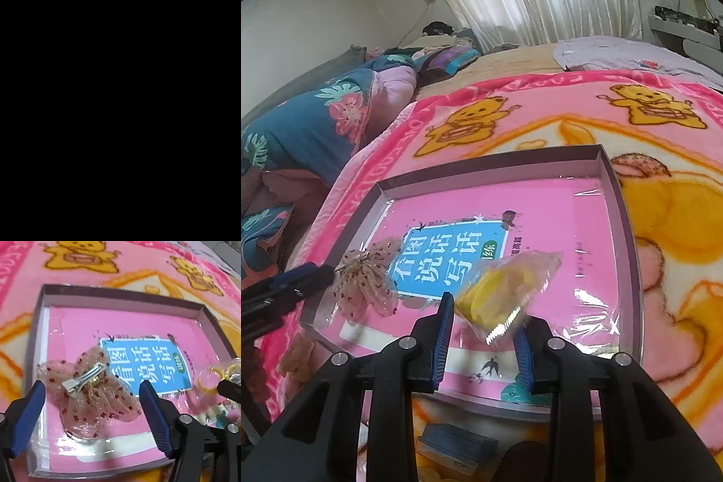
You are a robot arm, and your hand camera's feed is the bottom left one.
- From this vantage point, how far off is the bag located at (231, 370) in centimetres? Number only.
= 19.9
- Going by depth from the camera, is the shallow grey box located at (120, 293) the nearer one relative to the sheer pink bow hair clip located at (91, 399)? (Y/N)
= N
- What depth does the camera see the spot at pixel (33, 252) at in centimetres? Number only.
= 30.3
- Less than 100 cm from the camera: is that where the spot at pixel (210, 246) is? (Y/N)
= N
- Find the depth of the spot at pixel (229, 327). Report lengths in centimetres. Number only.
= 38.0
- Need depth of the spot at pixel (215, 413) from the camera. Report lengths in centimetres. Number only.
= 22.1
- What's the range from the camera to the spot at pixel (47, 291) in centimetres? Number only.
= 21.5
